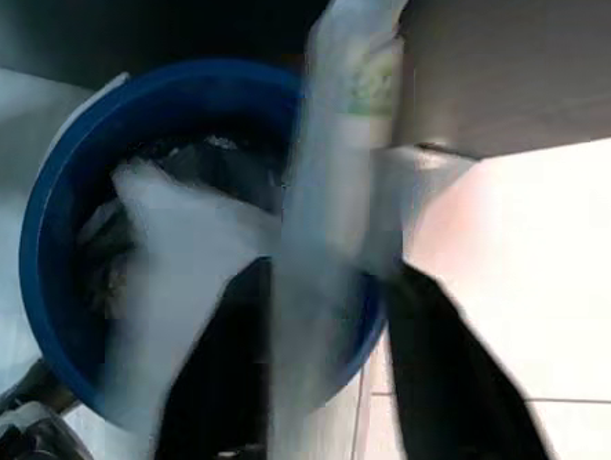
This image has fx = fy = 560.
How far is point (244, 142) located from point (36, 91)?
A) 4.9 cm
B) 27.4 cm
C) 8.7 cm
D) 15.4 cm
Answer: B
How far is point (246, 187) located from point (3, 163)?
A) 64.7 cm
B) 305.1 cm
C) 29.8 cm
D) 140.5 cm
Answer: C
How far is point (435, 158) located from point (44, 242)?
A) 52.2 cm
B) 30.8 cm
C) 18.2 cm
Answer: A
